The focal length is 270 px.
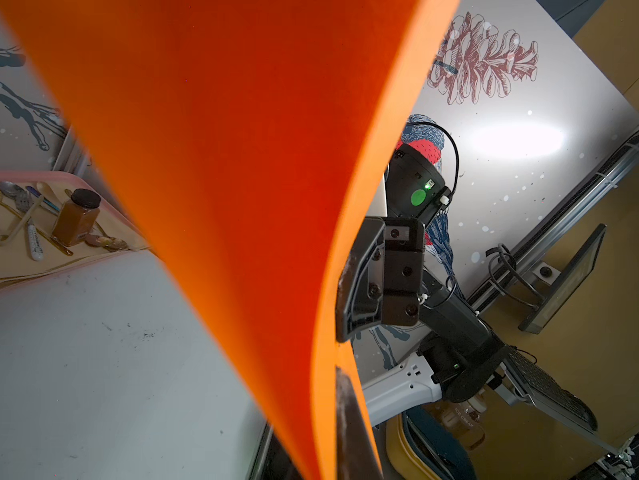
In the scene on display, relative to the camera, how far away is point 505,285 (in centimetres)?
64.3

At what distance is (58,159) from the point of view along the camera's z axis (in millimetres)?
701

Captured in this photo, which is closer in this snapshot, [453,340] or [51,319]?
[453,340]

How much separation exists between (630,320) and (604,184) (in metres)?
0.431

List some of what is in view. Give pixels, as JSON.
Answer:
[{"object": "paper", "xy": [239, 167]}]

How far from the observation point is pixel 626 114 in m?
0.544

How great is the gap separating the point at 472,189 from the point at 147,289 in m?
0.779

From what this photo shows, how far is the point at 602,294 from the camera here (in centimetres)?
70.4

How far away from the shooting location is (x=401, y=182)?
0.254 m

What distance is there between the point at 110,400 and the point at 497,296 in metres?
0.805

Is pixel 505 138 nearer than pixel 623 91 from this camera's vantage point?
Yes

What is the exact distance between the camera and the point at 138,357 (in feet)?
1.634

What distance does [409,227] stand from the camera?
19.0 centimetres

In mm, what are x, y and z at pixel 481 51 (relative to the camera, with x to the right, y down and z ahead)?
(346, -377, 551)

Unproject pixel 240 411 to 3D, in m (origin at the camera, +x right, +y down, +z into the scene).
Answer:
(-0.153, 0.315, 0.543)

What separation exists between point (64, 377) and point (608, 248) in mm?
1173

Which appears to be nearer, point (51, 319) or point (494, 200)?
point (51, 319)

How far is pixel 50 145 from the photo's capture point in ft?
2.225
